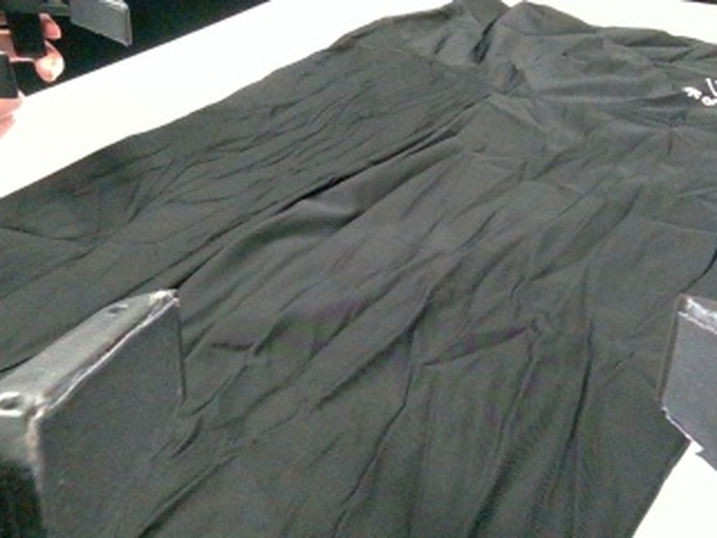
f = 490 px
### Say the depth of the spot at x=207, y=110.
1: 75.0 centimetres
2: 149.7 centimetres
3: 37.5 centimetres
3: 37.5 centimetres

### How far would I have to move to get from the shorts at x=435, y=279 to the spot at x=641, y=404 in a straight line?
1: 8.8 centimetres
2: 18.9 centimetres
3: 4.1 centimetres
1: 8.8 centimetres

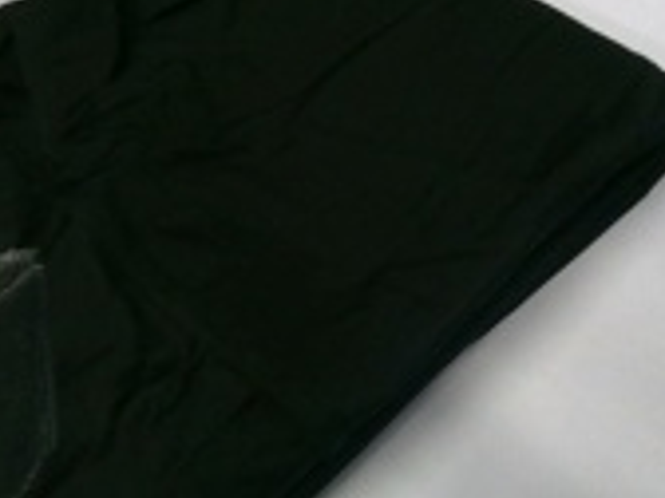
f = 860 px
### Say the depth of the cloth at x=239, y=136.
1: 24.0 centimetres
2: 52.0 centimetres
1: 24.0 centimetres

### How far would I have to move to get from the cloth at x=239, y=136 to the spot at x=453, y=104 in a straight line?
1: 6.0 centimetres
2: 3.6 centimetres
1: 6.0 centimetres

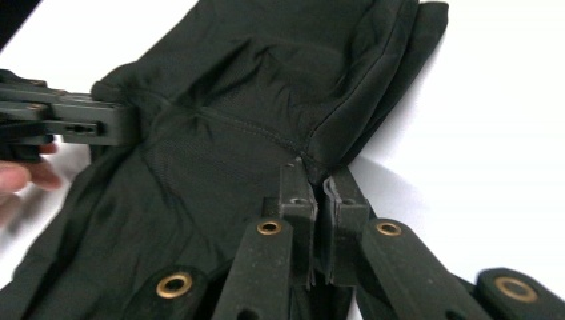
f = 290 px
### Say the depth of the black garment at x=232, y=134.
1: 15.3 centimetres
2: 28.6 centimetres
1: 15.3 centimetres

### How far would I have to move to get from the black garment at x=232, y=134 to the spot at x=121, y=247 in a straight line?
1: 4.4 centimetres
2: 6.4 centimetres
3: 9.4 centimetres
3: 9.4 centimetres

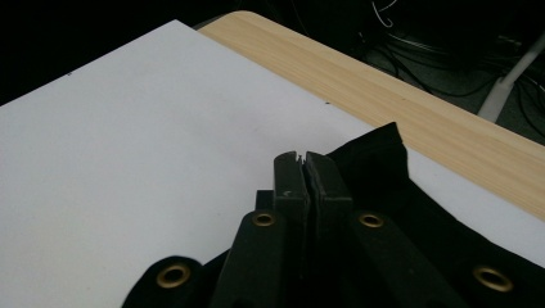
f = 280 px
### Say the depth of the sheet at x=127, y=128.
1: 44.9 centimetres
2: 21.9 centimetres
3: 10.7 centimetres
2: 21.9 centimetres

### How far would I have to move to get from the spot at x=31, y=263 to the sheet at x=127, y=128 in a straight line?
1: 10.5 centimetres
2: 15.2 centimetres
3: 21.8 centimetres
1: 10.5 centimetres

